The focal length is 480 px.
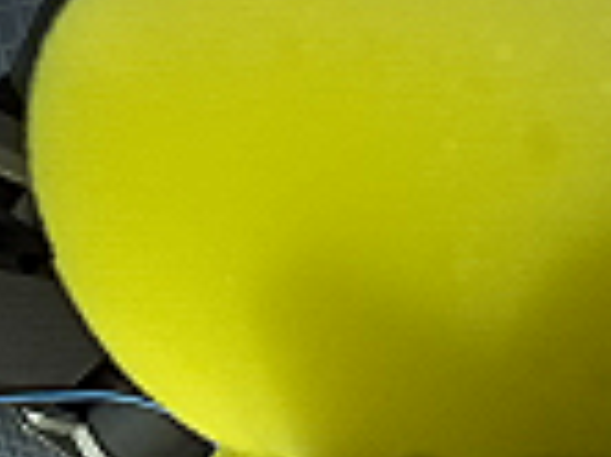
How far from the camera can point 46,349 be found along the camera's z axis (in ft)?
0.77

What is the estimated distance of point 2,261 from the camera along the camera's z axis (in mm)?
189

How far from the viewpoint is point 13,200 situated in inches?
8.49

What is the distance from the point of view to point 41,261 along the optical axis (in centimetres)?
20.2

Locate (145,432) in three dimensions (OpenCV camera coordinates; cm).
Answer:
(-9.3, 11.9, 27.1)

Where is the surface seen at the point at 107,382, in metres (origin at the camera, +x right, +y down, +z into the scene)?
(-0.111, 0.087, 0.259)

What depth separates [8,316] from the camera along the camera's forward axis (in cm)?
21.4

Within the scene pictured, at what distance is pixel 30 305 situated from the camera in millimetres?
210

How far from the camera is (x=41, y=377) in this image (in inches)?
9.92

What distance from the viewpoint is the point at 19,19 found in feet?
2.23

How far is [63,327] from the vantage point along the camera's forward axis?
225mm
